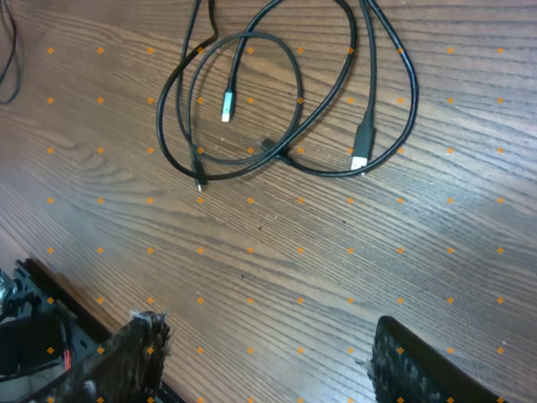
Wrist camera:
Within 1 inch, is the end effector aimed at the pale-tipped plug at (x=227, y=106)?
no
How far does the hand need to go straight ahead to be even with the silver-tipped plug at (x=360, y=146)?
about 8.2 inches
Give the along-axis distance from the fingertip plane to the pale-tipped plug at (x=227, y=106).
about 11.4 inches
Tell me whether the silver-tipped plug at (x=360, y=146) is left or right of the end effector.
right
